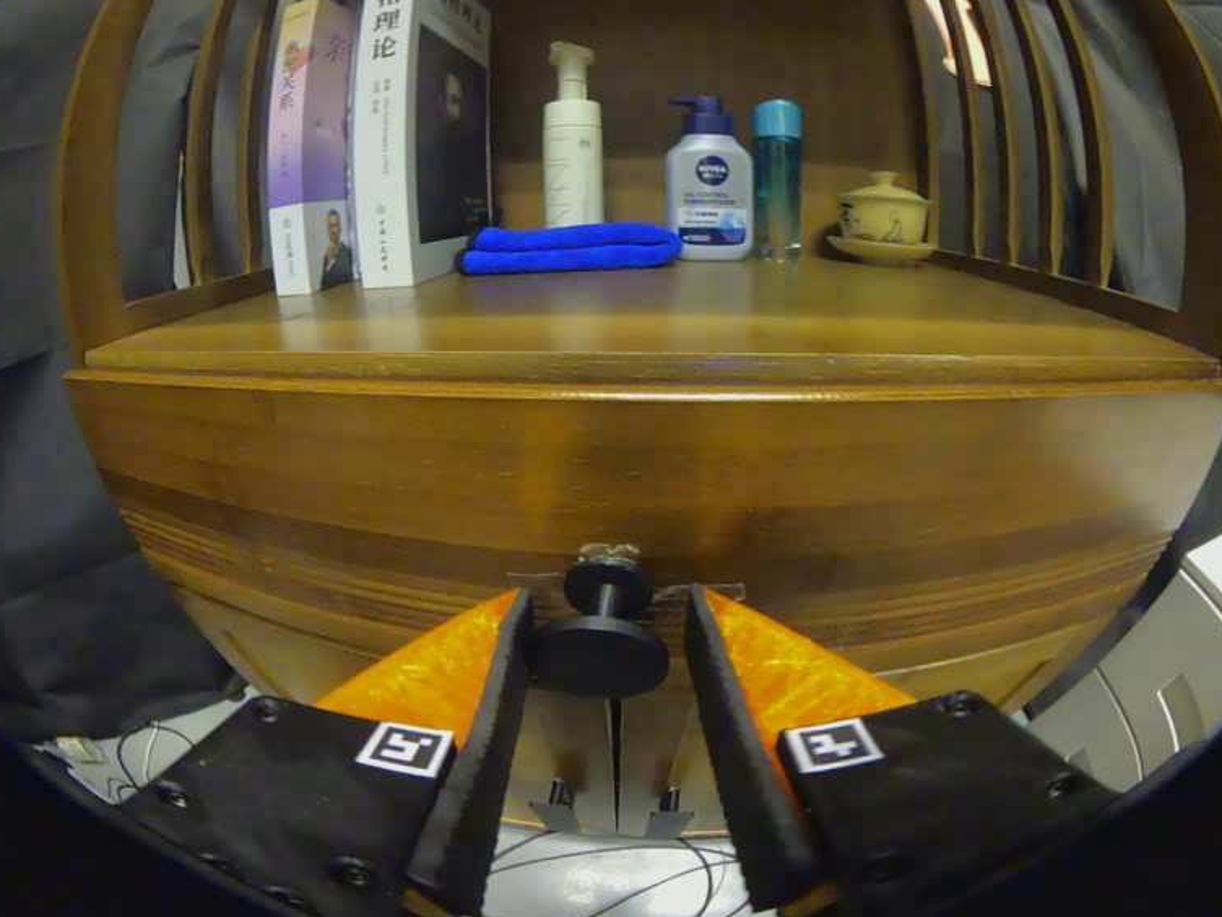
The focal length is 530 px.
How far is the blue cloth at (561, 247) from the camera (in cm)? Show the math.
True size ~ 13.2 cm
Opposite edges: (461, 252), (680, 243)
Apparent size = sqrt((680 - 461)**2 + (252 - 243)**2) = 219 px
Depth = focal length * true size / apparent size = 530 * 13.2 / 219 = 31.9 cm
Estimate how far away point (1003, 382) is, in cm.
12.5
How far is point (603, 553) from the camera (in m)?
0.142
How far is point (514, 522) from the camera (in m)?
0.142
